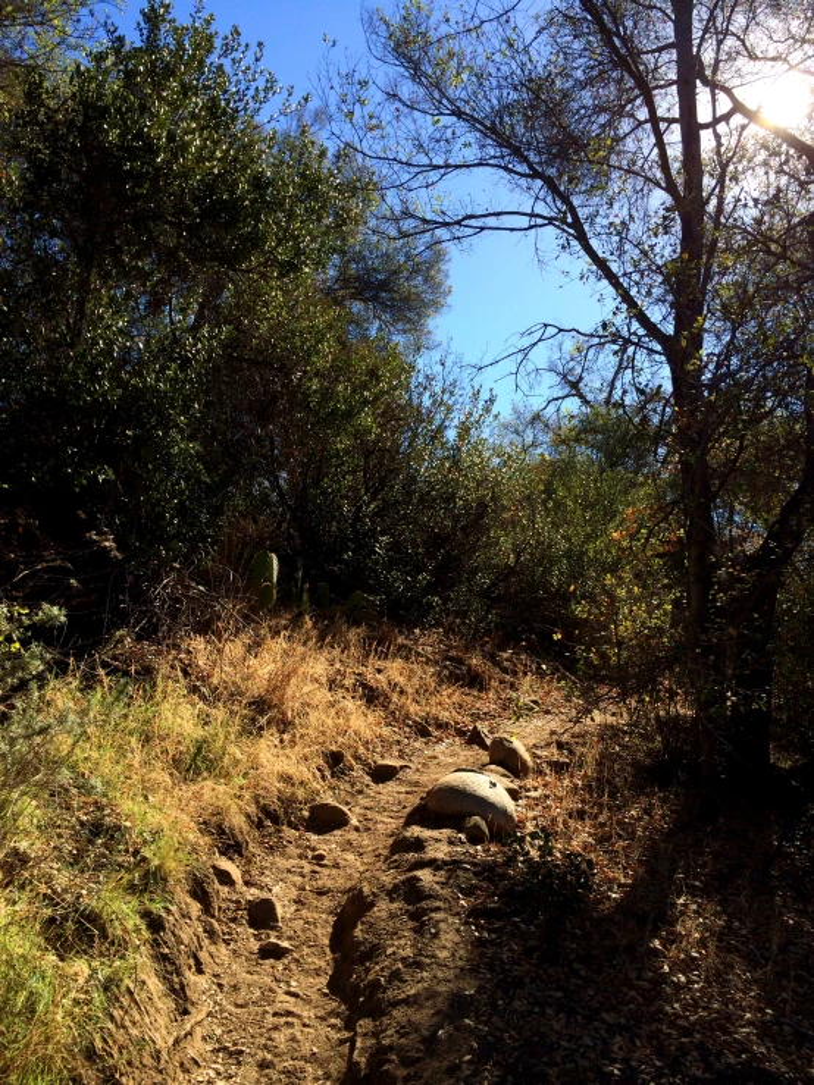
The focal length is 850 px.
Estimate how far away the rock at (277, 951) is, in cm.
433.4
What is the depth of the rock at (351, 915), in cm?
454.9
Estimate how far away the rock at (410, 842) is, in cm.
514.5
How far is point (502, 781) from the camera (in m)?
6.430
